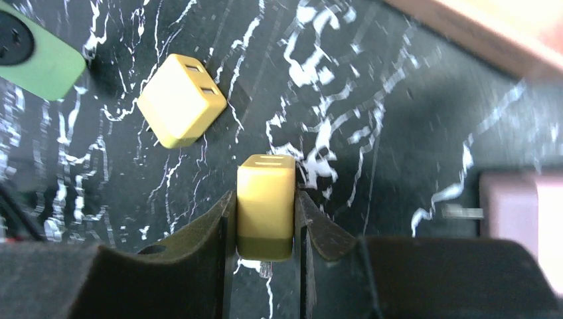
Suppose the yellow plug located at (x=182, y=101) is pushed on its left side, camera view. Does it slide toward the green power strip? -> No
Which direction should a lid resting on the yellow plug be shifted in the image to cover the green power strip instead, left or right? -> Left
